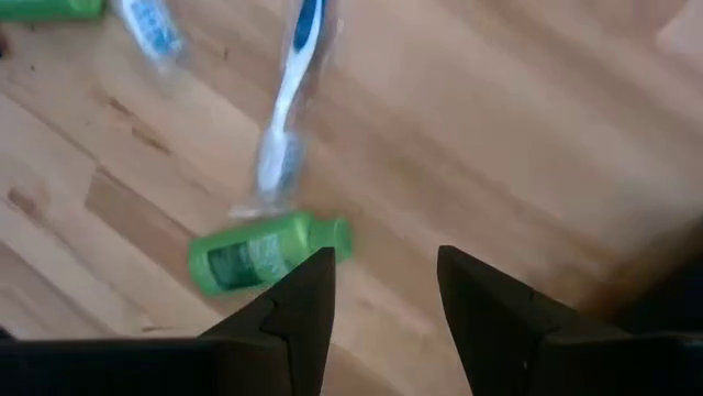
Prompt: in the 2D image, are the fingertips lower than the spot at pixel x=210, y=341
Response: no

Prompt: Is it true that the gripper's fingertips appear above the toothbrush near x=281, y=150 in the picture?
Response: no

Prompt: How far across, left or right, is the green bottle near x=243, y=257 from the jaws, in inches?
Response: 2.9 inches to the left

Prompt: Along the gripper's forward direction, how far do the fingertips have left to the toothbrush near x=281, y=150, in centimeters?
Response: 8.3 centimeters

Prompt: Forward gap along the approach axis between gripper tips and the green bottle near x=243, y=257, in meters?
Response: 0.074 meters

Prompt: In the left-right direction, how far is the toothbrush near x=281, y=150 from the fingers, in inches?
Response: 2.0 inches to the left

